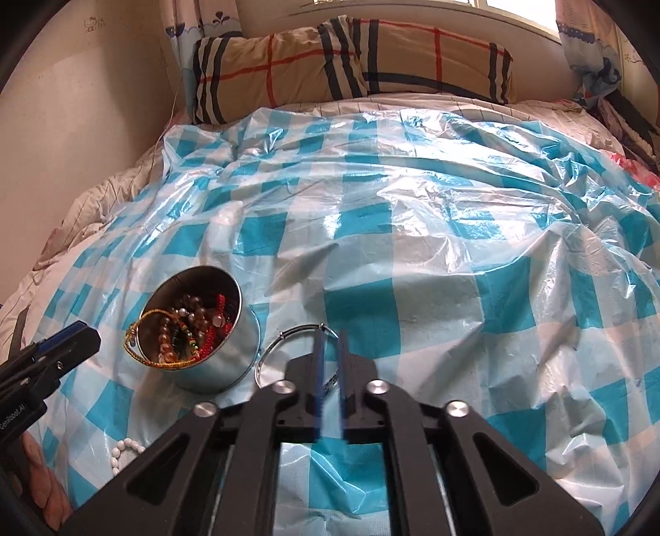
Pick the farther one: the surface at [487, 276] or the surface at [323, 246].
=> The surface at [323, 246].
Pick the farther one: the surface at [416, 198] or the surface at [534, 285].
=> The surface at [416, 198].
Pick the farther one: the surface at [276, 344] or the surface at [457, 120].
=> The surface at [457, 120].
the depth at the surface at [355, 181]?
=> ~293 mm.
